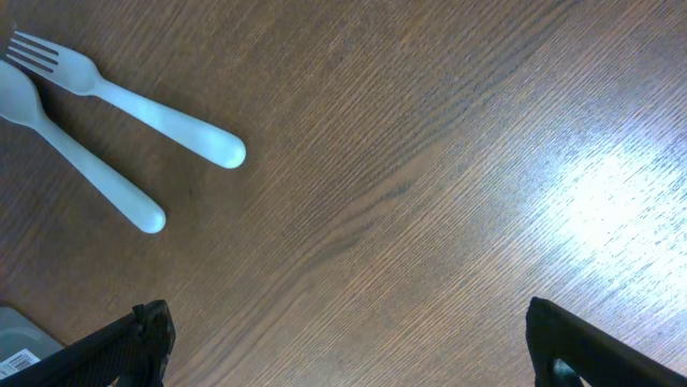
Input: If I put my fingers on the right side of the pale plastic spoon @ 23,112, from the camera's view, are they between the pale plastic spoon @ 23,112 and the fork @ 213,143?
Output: yes
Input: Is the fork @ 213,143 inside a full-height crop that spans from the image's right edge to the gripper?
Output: no
